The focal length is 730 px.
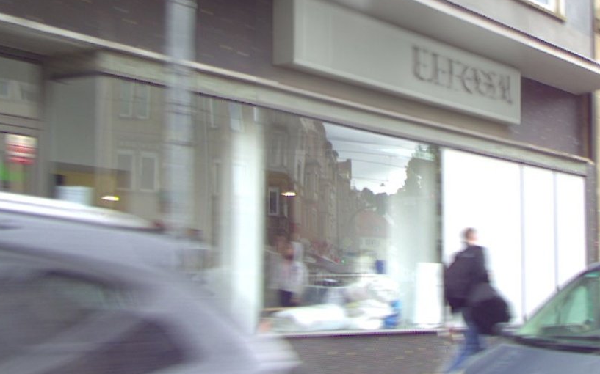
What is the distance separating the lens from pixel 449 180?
966 cm

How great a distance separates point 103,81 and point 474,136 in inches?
210

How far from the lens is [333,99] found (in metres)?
8.49

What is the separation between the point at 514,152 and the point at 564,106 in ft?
6.64

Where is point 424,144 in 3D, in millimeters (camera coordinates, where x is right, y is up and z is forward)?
(1675, 536, 9761)

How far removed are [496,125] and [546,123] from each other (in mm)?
1360

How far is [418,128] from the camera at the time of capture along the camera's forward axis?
9.37 m

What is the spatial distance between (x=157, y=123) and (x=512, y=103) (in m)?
5.33

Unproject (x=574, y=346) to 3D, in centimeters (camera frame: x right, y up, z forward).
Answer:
(165, -92, 423)

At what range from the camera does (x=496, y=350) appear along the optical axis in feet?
14.8

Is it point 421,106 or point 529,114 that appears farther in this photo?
point 529,114

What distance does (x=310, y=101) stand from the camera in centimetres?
826

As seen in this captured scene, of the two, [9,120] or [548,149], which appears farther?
[548,149]

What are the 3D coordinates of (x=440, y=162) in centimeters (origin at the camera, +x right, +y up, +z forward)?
(192, 31, 996)

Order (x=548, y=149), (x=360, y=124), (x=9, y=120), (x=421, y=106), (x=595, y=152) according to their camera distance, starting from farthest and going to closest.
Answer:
(x=595, y=152) > (x=548, y=149) > (x=421, y=106) > (x=360, y=124) > (x=9, y=120)

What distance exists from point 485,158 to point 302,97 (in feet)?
10.9

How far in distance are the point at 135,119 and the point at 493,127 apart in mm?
5112

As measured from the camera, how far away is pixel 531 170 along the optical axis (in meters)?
10.9

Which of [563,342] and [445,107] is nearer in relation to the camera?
[563,342]

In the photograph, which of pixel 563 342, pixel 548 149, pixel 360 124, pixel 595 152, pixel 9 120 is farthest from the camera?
pixel 595 152

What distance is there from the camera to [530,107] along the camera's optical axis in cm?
1138

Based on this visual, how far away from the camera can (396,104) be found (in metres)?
9.50

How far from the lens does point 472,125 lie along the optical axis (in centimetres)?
1044
